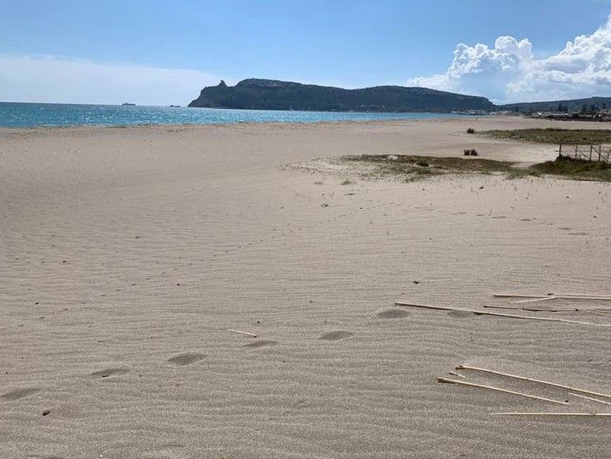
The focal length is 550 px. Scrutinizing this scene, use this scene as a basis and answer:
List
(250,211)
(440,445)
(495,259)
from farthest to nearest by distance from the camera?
(250,211) > (495,259) > (440,445)

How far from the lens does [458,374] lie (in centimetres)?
367

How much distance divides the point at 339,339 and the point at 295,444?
4.91ft

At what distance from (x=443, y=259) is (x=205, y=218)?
4950 mm

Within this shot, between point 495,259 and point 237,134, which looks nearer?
point 495,259

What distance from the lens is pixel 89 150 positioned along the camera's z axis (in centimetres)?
2362

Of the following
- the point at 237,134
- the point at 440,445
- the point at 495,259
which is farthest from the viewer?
the point at 237,134

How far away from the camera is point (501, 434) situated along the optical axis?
2965mm

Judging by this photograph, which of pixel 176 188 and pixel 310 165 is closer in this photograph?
pixel 176 188

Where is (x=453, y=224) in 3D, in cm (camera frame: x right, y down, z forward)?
(238, -8, 872)

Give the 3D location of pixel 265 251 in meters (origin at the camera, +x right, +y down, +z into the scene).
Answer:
(-0.55, 0.30, 7.57)

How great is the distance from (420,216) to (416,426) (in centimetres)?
670

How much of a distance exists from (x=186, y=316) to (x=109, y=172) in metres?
13.2

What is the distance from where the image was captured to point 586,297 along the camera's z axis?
200 inches

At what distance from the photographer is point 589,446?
283 centimetres

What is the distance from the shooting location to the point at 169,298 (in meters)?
5.71

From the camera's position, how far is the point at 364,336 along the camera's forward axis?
14.5ft

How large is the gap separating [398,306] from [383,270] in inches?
48.9

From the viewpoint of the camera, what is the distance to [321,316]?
497 centimetres

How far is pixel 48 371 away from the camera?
13.6 ft

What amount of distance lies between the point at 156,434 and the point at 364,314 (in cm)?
228

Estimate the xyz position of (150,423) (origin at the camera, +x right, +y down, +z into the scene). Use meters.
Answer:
(-0.92, 1.16, 3.26)

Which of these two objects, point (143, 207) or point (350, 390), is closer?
point (350, 390)
